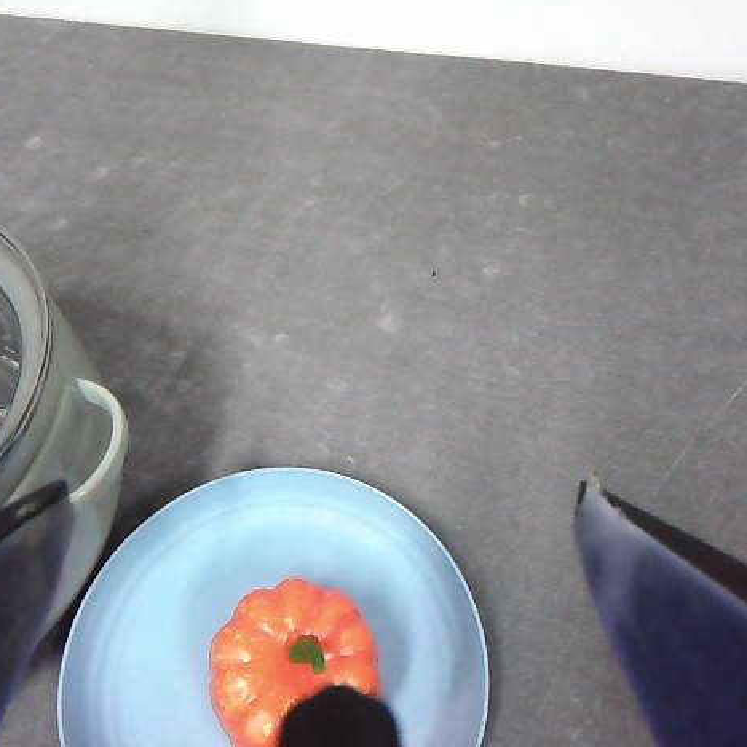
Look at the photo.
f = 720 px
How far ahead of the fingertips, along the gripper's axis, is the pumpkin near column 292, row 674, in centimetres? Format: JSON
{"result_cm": 11.7}

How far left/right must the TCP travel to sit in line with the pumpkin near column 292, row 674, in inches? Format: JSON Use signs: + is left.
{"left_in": 0.5}

